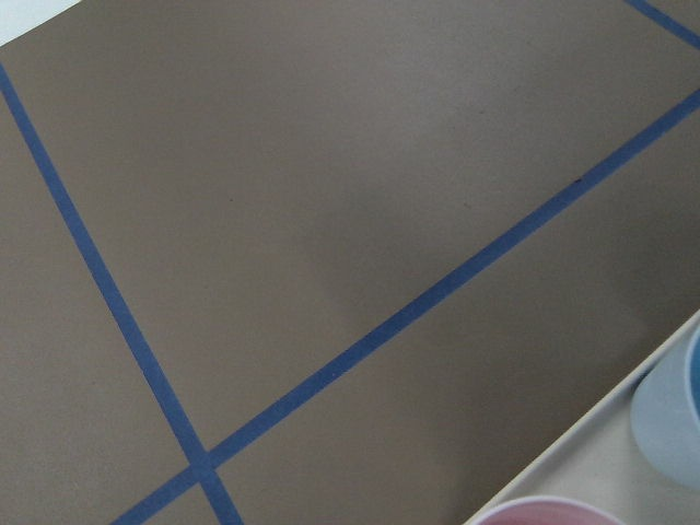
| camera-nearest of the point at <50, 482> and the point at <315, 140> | The point at <50, 482>. |
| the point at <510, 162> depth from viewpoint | 313 mm. |
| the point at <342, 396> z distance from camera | 269 mm. |
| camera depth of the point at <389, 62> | 359 mm. |
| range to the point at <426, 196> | 312 mm. |
